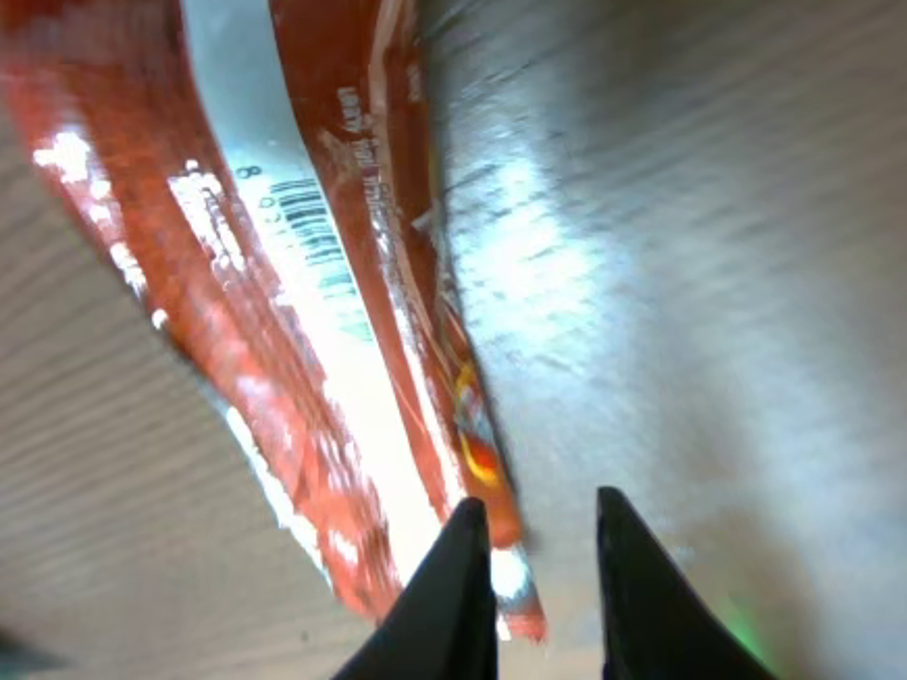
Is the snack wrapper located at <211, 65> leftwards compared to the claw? yes
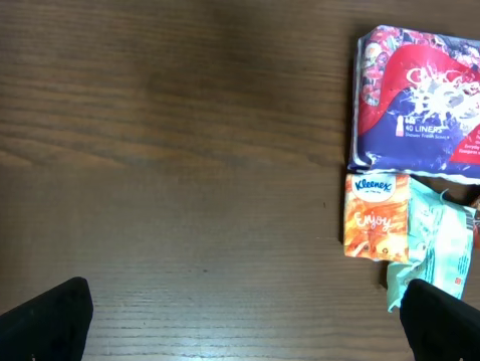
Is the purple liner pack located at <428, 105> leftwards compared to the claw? no
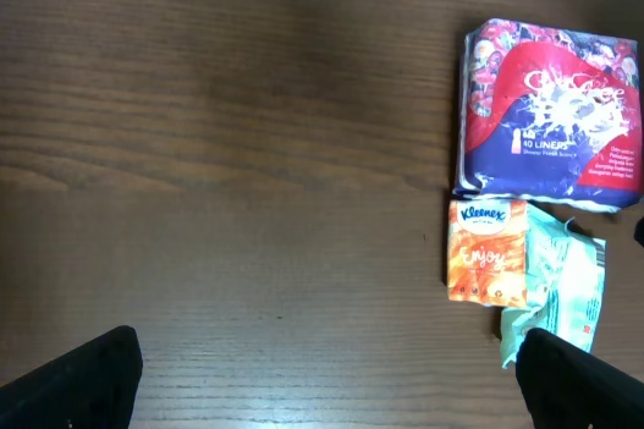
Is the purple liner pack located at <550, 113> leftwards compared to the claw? no
